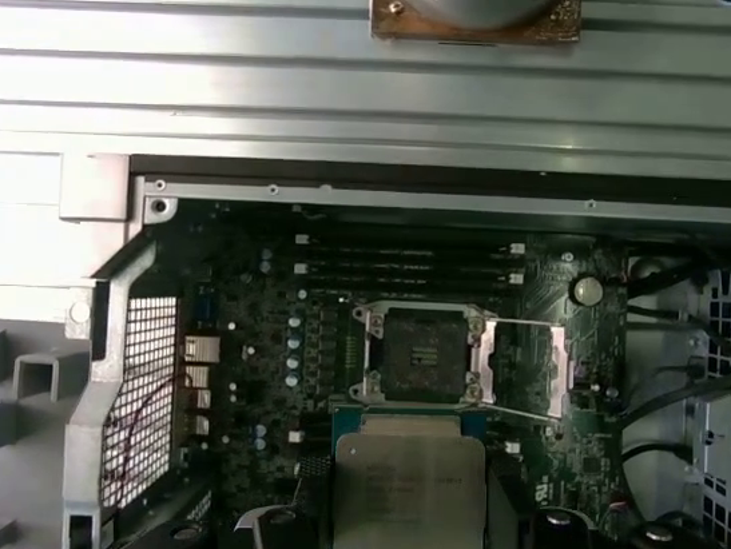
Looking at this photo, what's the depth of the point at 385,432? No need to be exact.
15 cm.
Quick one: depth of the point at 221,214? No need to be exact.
33 cm.
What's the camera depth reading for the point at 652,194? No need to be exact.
22 cm.
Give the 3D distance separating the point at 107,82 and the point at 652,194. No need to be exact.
39 cm.
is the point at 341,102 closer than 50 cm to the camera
Yes.
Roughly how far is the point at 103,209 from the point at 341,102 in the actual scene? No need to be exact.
22 cm.
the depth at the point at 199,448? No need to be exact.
37 cm.
